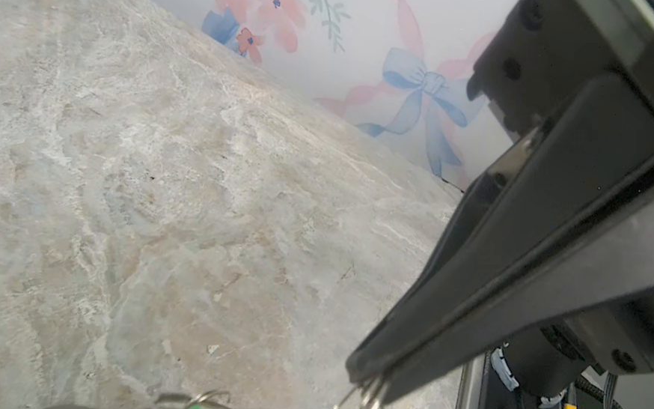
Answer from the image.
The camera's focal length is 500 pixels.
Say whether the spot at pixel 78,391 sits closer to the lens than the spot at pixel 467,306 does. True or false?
false
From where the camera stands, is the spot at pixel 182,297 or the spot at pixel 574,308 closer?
spot at pixel 574,308
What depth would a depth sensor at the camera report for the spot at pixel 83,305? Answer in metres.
0.348
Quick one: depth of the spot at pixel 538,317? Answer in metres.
0.098
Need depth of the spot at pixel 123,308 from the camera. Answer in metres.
0.356
